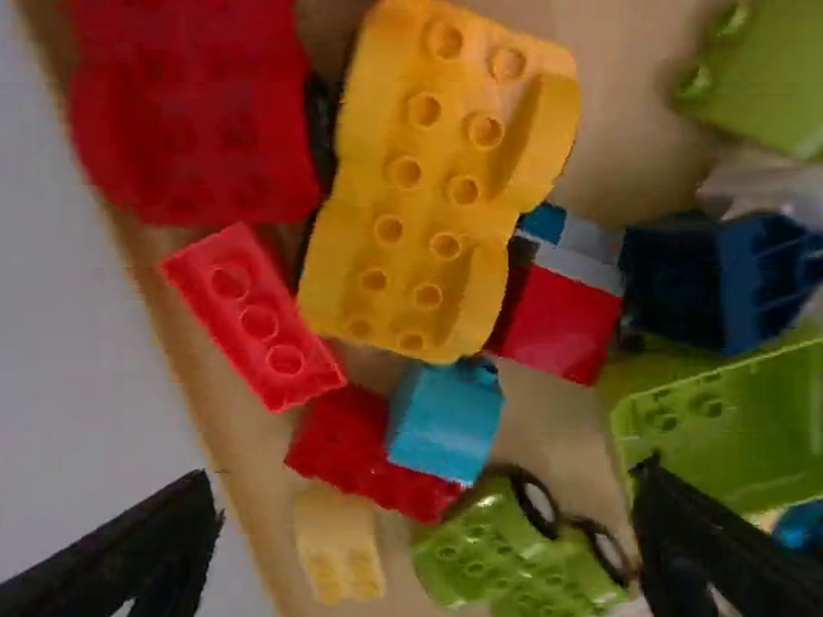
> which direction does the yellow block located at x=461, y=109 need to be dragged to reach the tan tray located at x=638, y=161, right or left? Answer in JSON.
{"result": "right"}
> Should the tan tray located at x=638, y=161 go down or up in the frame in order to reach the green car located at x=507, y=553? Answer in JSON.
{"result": "down"}
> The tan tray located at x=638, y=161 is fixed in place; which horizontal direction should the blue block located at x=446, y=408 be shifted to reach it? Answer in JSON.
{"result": "right"}
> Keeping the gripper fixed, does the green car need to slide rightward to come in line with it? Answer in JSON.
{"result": false}
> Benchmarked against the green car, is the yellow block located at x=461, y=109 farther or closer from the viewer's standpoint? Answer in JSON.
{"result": "closer"}
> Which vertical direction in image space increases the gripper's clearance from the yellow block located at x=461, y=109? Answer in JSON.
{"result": "down"}
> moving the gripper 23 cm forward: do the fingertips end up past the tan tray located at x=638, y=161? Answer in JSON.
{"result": true}
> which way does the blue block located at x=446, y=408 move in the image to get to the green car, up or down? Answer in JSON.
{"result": "down"}
